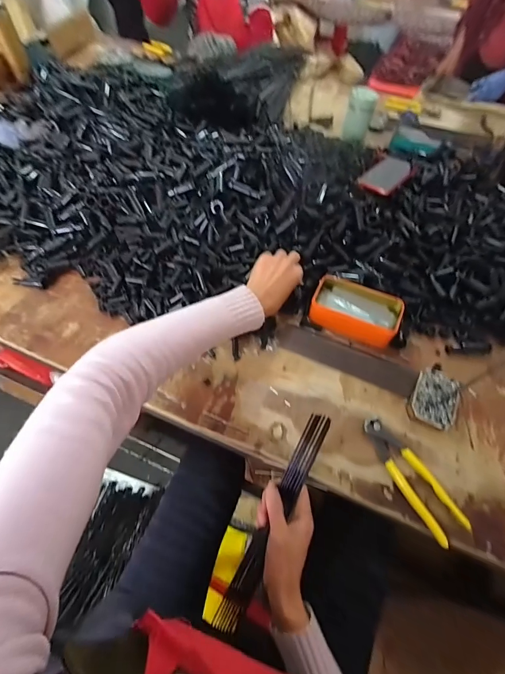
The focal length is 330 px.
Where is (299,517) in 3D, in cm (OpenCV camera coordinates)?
(5.9, 22.8, 41.6)

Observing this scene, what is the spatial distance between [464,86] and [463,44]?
147 millimetres

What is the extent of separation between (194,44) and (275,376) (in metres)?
1.175

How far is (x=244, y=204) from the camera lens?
0.632 metres

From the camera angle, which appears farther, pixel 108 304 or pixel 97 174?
pixel 97 174

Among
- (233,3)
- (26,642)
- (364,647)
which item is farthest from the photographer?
(233,3)

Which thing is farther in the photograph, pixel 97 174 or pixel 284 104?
pixel 284 104

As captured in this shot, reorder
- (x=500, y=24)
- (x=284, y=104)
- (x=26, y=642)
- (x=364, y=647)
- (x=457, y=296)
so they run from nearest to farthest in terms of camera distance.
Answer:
(x=26, y=642)
(x=364, y=647)
(x=457, y=296)
(x=284, y=104)
(x=500, y=24)

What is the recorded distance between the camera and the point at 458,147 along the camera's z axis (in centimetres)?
81.6

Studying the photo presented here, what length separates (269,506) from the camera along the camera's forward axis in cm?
42.3

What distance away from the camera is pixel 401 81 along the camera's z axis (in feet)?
5.000

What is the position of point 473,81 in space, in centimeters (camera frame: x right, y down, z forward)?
(76.3, -88.0, 113.5)

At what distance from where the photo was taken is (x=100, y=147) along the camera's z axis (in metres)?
0.716

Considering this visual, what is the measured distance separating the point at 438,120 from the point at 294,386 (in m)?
0.929

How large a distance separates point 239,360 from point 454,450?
0.338 meters

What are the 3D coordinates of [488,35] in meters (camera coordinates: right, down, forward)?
(0.792, -1.010, 1.103)

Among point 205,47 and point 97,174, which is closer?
point 97,174

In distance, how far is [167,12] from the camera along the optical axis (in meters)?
1.096

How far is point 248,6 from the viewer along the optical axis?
3.882ft

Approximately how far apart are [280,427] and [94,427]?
0.887ft

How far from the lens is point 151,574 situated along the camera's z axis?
0.453 metres

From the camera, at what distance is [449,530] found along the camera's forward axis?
0.422 meters

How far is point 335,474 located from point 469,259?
46.4 cm
